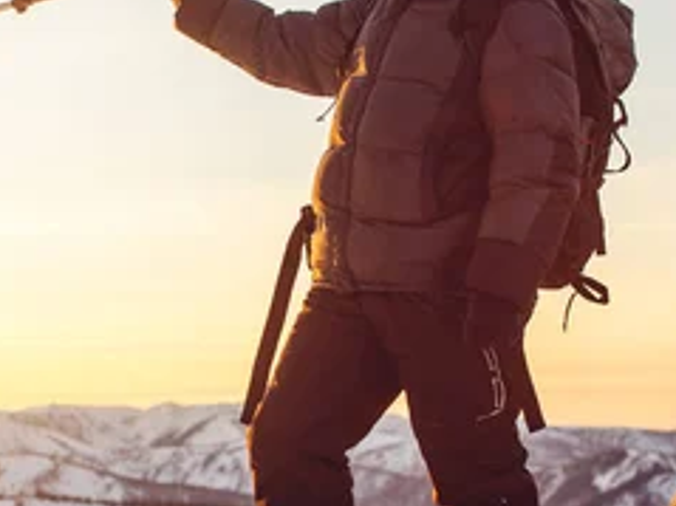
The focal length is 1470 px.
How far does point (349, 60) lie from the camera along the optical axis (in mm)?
8049

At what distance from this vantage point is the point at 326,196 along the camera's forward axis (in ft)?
24.6

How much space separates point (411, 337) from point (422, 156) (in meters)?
0.88

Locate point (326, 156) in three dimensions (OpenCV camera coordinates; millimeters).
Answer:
(-60, -489, 7562)

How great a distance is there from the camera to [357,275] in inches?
289

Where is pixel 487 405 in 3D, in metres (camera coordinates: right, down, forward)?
(0.70, 0.72, 7.12)

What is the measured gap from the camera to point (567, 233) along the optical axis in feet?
25.3

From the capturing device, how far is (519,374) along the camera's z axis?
7494 millimetres

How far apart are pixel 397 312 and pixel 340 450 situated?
88 centimetres

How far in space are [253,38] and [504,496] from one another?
9.72ft

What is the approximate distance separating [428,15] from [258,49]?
1.37 metres

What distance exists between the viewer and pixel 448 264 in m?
7.18

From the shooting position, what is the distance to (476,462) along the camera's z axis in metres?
7.26

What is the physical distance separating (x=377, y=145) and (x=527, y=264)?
0.94 m

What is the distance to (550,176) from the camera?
22.7 feet

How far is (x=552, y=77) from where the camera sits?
701cm

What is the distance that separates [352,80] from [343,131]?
28 centimetres

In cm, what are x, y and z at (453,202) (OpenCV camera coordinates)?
(55, -24, 719)
